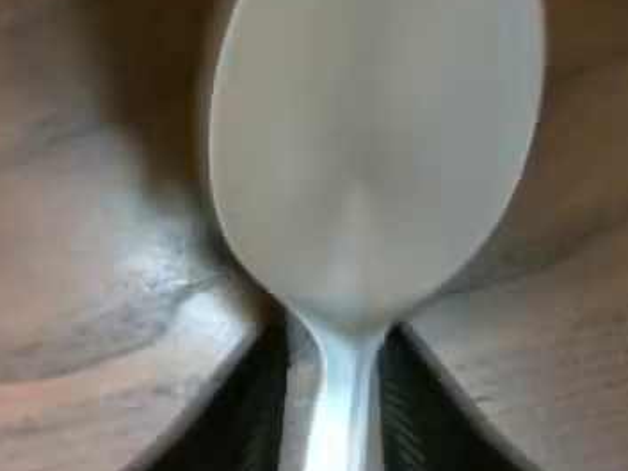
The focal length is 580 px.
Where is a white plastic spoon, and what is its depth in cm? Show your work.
Location: (370, 159)
Edge pixels: (200, 158), (525, 158)
Size in the image = 525 − 200 = 325 px
Actual size ≈ 4.4 cm
Depth = focal length × actual size / size in the image = 580 × 4.4 / 325 = 7.9 cm
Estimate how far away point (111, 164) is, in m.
0.080
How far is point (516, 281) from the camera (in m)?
0.091
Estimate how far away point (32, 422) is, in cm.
10.4
